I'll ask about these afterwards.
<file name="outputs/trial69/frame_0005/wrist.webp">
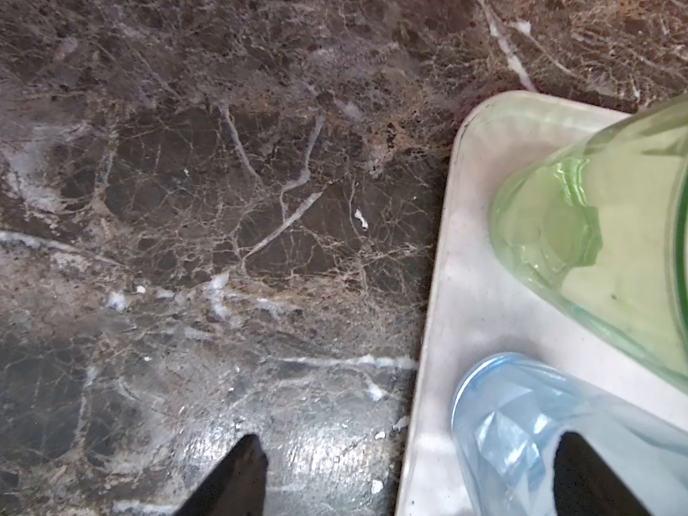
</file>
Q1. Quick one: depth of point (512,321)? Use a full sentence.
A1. From the lens, point (512,321) is about 22.5 centimeters away.

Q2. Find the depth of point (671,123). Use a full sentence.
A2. From where the picture was taken, point (671,123) is about 9.0 centimeters away.

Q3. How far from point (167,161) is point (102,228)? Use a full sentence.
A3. Point (102,228) and point (167,161) sit about 4.0 centimeters from each other.

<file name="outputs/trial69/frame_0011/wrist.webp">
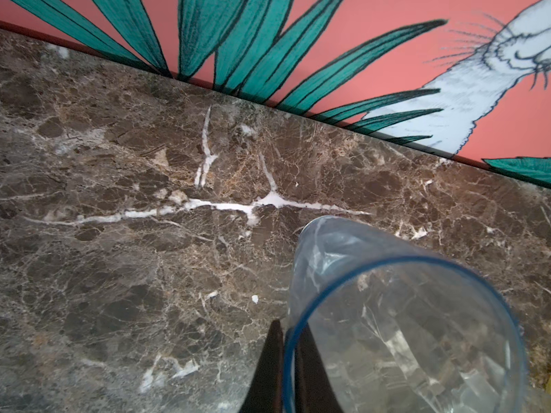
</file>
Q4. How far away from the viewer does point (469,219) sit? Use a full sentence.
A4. The camera is separated from point (469,219) by 25.6 centimeters.

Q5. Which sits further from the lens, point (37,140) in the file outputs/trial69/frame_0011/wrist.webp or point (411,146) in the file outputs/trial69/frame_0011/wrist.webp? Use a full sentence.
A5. Comparing how far point (411,146) in the file outputs/trial69/frame_0011/wrist.webp and point (37,140) in the file outputs/trial69/frame_0011/wrist.webp are from the camera, the farther is point (411,146) in the file outputs/trial69/frame_0011/wrist.webp.

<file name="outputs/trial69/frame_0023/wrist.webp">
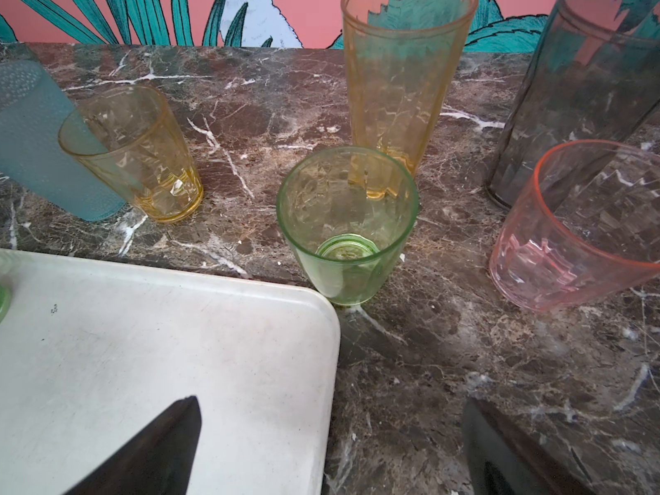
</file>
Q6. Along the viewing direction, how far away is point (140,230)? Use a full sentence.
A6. Point (140,230) sits 28.2 centimeters from the camera.

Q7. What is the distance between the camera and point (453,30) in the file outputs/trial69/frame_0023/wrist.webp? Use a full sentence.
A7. The camera's distance to point (453,30) in the file outputs/trial69/frame_0023/wrist.webp comes out to 16.3 centimeters.

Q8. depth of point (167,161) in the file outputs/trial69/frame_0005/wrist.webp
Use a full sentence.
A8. The camera sees point (167,161) in the file outputs/trial69/frame_0005/wrist.webp at a depth of 21.9 centimeters.

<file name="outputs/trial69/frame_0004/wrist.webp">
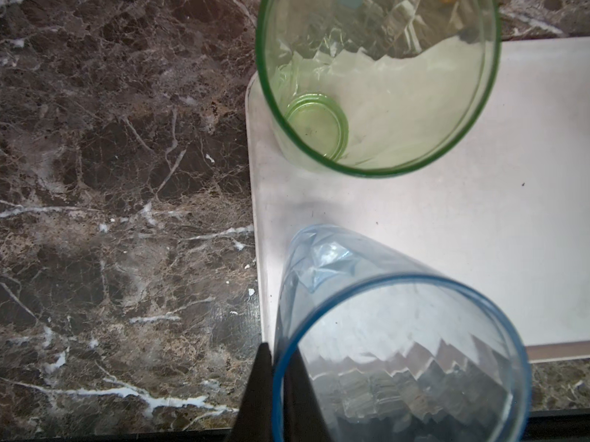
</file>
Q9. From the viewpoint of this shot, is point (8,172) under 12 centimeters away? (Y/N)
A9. N

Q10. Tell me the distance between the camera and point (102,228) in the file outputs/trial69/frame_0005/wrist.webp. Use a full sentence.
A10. Measured from the camera, point (102,228) in the file outputs/trial69/frame_0005/wrist.webp is 22.2 centimeters away.

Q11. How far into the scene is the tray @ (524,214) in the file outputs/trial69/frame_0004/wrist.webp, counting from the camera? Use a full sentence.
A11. From the lens, the tray @ (524,214) in the file outputs/trial69/frame_0004/wrist.webp is about 25.0 centimeters away.

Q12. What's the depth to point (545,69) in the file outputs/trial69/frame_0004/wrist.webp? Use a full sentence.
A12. The estimated depth of point (545,69) in the file outputs/trial69/frame_0004/wrist.webp from the camera is 23.5 centimeters.

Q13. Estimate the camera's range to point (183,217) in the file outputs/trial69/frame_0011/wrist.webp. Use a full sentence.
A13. Point (183,217) in the file outputs/trial69/frame_0011/wrist.webp sits 20.8 centimeters from the camera.

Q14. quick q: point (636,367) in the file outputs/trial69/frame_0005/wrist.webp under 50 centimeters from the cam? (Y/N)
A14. Y

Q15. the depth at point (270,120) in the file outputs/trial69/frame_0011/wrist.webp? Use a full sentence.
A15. Point (270,120) in the file outputs/trial69/frame_0011/wrist.webp appears at a camera distance of 22.9 centimeters.

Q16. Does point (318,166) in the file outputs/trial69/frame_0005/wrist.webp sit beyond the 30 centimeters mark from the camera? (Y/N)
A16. N

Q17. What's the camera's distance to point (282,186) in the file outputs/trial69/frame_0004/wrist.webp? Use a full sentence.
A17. The camera is separated from point (282,186) in the file outputs/trial69/frame_0004/wrist.webp by 22.5 centimeters.

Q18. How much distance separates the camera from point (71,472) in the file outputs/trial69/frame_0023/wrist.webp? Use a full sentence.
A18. Point (71,472) in the file outputs/trial69/frame_0023/wrist.webp appears at a camera distance of 18.0 centimeters.

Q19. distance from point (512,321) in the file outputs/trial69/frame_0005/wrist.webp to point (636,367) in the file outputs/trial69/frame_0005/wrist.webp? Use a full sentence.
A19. A string stretched from point (512,321) in the file outputs/trial69/frame_0005/wrist.webp to point (636,367) in the file outputs/trial69/frame_0005/wrist.webp would measure 7.4 centimeters.

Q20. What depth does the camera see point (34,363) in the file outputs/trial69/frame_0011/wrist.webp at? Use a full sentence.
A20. The range from the camera to point (34,363) in the file outputs/trial69/frame_0011/wrist.webp is 18.3 centimeters.

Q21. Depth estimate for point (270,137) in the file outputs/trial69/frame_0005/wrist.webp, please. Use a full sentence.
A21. The estimated depth of point (270,137) in the file outputs/trial69/frame_0005/wrist.webp from the camera is 21.9 centimeters.

